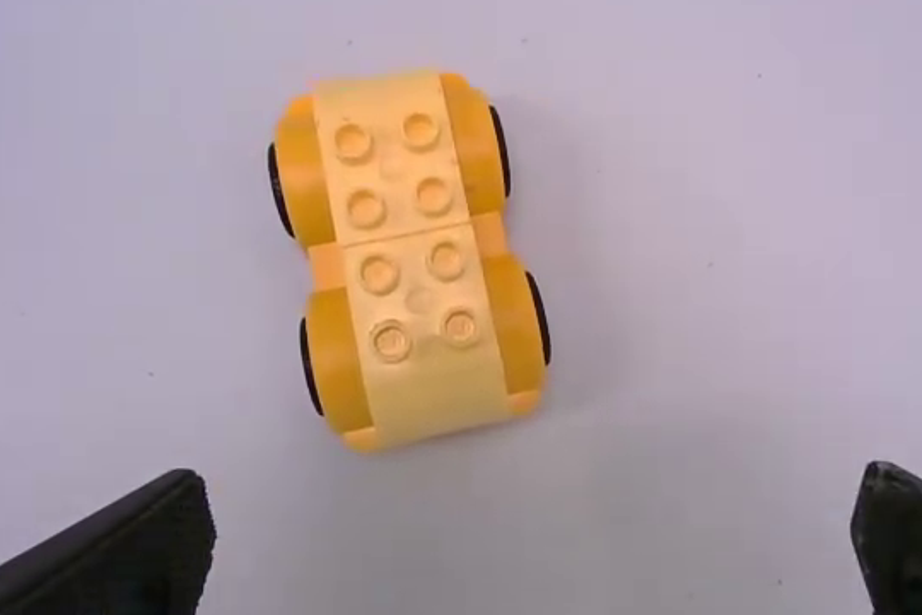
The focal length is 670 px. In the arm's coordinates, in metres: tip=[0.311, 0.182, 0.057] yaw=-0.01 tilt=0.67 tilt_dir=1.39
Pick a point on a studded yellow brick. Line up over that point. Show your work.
Studded yellow brick: pixel (424, 328)
Going straight down, the gripper lands at: (486, 454)
Error right in the image: about -0.016 m
Error up in the image: about 0.031 m
Image right, in the arm's axes = (cos(yaw), sin(yaw)) = (cos(-0.01), sin(-0.01)) = (1.000, -0.010)
Image up, in the arm's axes = (-sin(yaw), cos(yaw)) = (0.010, 1.000)
Move = error right * image right + error up * image up = -0.016 * (1.000, -0.010) + 0.031 * (0.010, 1.000) = (-0.016, 0.031) m
Goal = tip + move = (0.311, 0.182) + (-0.016, 0.031) = (0.295, 0.213) m
Length of the move = sqrt((-0.016)^2 + 0.031^2) = 0.035 m
Lined up before moving (within 0.02 m)? 0.035 >= 0.02, so no
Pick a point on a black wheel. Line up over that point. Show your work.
Black wheel: pixel (536, 301)
Going straight down, the gripper lands at: (486, 454)
Error right in the image: about 0.012 m
Error up in the image: about 0.040 m
Image right, in the arm's axes = (cos(yaw), sin(yaw)) = (cos(-0.01), sin(-0.01)) = (1.000, -0.010)
Image up, in the arm's axes = (-sin(yaw), cos(yaw)) = (0.010, 1.000)
Move = error right * image right + error up * image up = 0.012 * (1.000, -0.010) + 0.040 * (0.010, 1.000) = (0.012, 0.040) m
Goal = tip + move = (0.311, 0.182) + (0.012, 0.040) = (0.323, 0.222) m
Length of the move = sqrt(0.012^2 + 0.040^2) = 0.042 m
Lined up before moving (within 0.02 m)? 0.042 >= 0.02, so no
